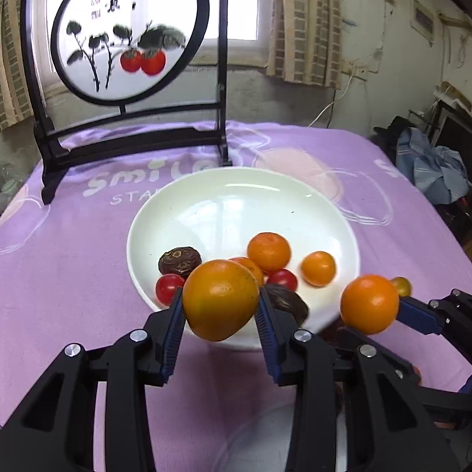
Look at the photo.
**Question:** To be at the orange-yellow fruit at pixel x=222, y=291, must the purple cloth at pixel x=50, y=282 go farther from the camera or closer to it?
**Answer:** Closer

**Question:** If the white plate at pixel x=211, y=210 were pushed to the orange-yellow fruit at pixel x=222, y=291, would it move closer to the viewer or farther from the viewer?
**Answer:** Closer

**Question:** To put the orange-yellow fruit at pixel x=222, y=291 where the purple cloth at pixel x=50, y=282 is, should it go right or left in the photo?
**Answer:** Left

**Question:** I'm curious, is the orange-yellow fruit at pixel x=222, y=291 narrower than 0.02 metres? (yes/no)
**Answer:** No

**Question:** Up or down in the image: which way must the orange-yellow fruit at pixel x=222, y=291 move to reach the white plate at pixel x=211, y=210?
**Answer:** Up

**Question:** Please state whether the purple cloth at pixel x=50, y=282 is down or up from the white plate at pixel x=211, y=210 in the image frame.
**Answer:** Down

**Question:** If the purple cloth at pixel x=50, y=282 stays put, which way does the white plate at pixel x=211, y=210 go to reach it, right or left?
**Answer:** Left

